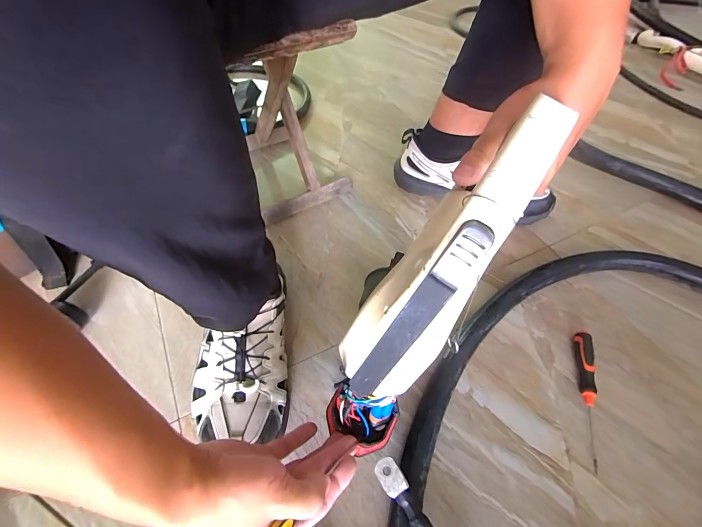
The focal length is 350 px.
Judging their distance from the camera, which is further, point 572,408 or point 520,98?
point 572,408

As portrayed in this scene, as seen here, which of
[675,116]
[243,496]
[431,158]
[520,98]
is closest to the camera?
[243,496]

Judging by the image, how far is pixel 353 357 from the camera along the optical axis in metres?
0.281

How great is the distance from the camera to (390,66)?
1035 millimetres

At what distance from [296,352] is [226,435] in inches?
5.36

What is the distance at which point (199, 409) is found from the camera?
0.386 m

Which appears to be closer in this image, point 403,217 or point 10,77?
point 10,77

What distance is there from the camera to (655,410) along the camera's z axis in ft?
1.395

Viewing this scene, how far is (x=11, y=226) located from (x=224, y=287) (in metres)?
0.369

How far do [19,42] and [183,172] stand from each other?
8.4 centimetres

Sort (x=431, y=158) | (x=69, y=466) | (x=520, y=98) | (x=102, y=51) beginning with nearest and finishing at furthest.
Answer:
(x=102, y=51), (x=69, y=466), (x=520, y=98), (x=431, y=158)

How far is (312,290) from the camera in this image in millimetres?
531

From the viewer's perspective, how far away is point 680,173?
717 mm

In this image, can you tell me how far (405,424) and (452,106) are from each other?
45.4 cm

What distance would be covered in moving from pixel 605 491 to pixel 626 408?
105 millimetres

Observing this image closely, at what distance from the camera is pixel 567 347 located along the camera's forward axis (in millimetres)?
474

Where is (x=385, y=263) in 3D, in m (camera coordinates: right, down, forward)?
(0.055, 0.000, 0.559)

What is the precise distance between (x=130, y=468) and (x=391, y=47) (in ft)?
3.963

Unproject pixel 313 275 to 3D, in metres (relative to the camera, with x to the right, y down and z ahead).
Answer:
(-0.059, 0.019, 0.549)

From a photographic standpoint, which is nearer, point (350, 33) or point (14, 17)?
point (14, 17)

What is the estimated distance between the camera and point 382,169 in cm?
69.8

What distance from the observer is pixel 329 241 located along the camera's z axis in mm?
587

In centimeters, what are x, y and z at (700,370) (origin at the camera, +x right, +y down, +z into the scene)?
(45.7, 14.0, 45.6)
